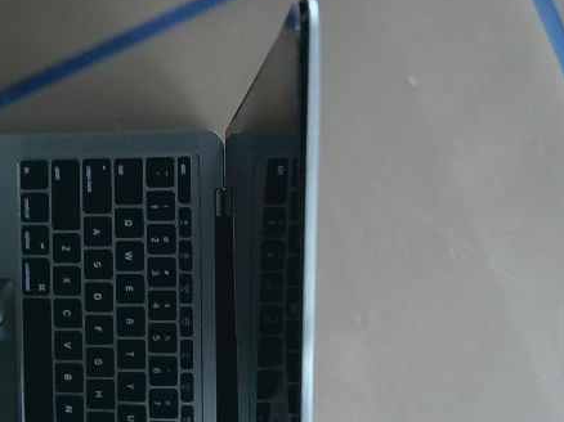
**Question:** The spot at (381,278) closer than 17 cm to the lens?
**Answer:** Nope

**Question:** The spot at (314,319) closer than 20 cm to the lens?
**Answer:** Nope

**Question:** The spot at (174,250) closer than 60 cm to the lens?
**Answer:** Yep

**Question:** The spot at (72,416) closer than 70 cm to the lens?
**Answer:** Yep

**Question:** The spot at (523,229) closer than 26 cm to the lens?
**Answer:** Nope

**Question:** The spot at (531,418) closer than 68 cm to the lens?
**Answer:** Yep

